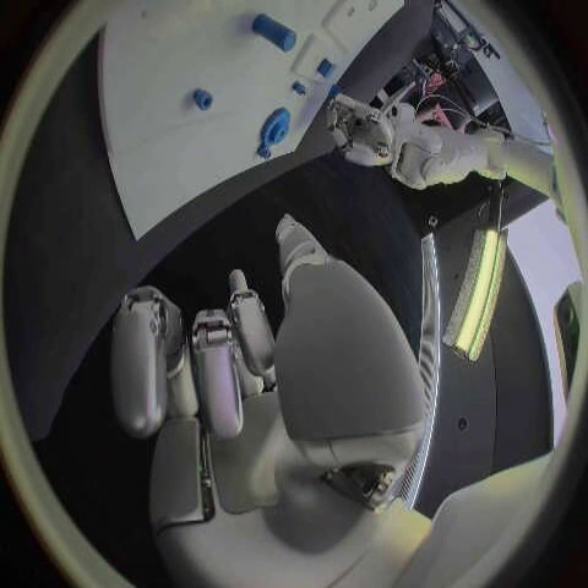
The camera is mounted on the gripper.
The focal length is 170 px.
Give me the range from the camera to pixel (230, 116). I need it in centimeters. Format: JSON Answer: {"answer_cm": 14.6}
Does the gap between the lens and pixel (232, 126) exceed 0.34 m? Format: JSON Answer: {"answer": false}
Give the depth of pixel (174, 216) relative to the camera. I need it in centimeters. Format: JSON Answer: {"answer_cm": 20.8}
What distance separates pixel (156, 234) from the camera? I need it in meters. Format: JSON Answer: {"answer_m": 0.194}
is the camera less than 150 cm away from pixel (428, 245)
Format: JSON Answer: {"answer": false}
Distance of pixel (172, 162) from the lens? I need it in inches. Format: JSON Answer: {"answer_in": 5.1}
